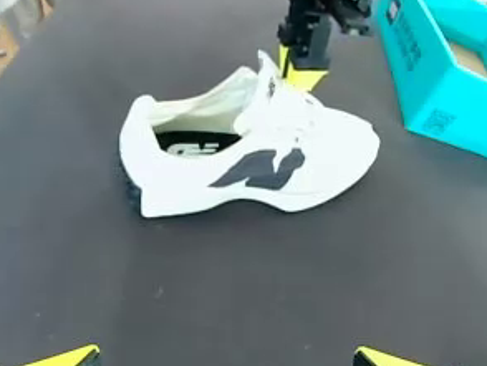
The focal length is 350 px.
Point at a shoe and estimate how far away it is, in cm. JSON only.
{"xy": [255, 138], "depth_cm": 29.7}
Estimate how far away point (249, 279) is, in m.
0.35
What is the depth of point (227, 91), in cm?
31.6
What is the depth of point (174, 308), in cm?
32.6
